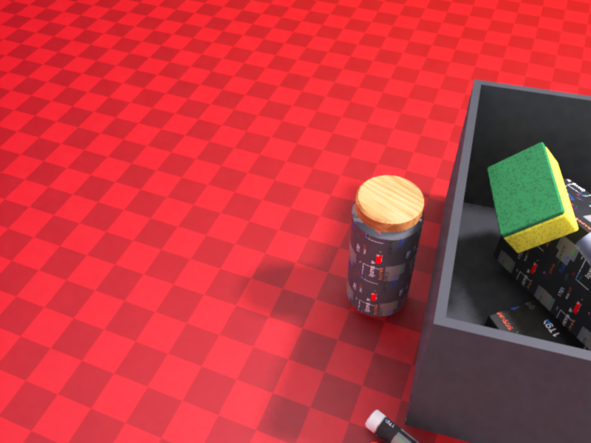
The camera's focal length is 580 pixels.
The jar at (383,244) is at a depth of 0.510 meters.
Point (298,16) sits 1.017 meters from the camera.
From the lens, the sponge at (530,198) is about 0.513 meters away.
